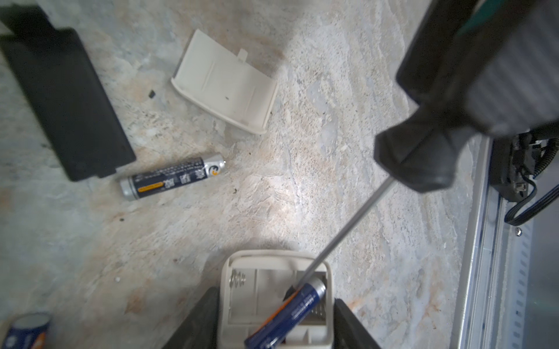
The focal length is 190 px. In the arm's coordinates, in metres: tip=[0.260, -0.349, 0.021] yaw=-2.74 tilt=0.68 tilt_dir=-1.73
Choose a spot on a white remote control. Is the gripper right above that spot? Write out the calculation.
White remote control: pixel (225, 302)
Where the gripper would land: (268, 298)
Gap right in the image ≈ -0.021 m
Gap up in the image ≈ 0.004 m
Image right, in the arm's axes = (cos(yaw), sin(yaw)) = (cos(-2.74), sin(-2.74)) = (-0.920, -0.391)
Image up, in the arm's axes = (-sin(yaw), cos(yaw)) = (0.391, -0.920)
Move = gap right × image right + gap up × image up = -0.021 × (-0.920, -0.391) + 0.004 × (0.391, -0.920) = (0.021, 0.005) m
Target = tip + move = (0.260, -0.349) + (0.021, 0.005) = (0.281, -0.344) m
Distance to move = √(0.021² + 0.005²) = 0.022 m
Lined up (within 0.02 m)? 0.022 ≥ 0.02, so no
